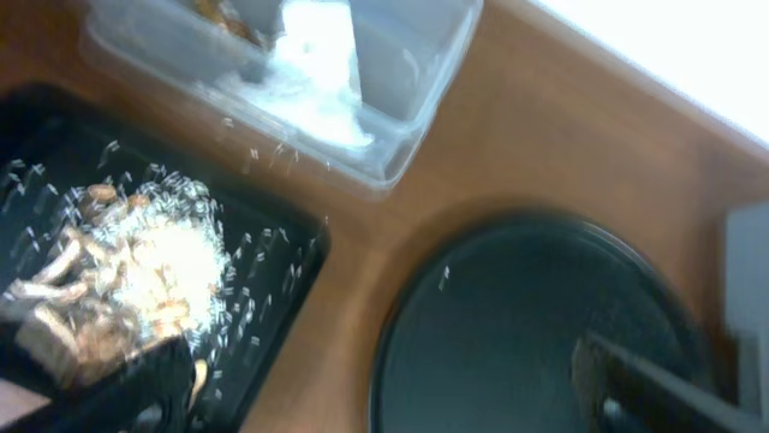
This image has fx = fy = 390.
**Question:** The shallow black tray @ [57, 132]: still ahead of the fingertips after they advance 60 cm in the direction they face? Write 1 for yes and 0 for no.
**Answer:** 0

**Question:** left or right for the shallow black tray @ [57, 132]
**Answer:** Left

